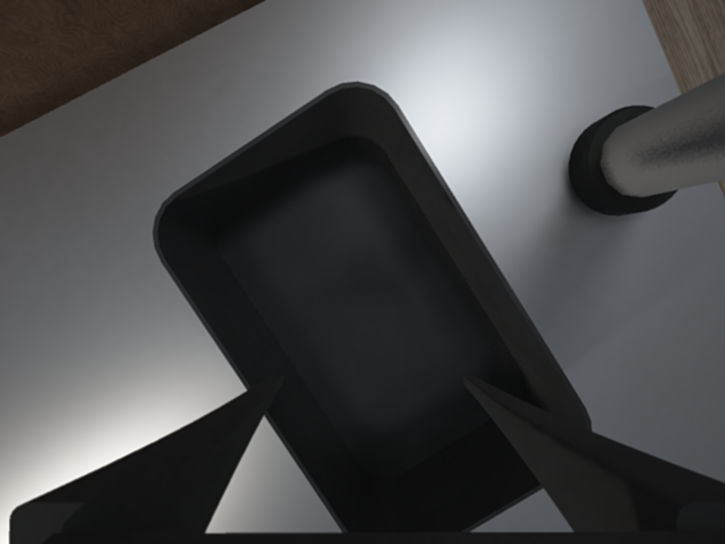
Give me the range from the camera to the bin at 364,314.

Maybe 11 inches.

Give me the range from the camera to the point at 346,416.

Maybe 11 inches.

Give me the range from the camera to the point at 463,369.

Maybe 11 inches.

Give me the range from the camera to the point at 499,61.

Maybe 10 inches.

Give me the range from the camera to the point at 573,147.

Maybe 10 inches.

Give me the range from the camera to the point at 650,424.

Maybe 11 inches.

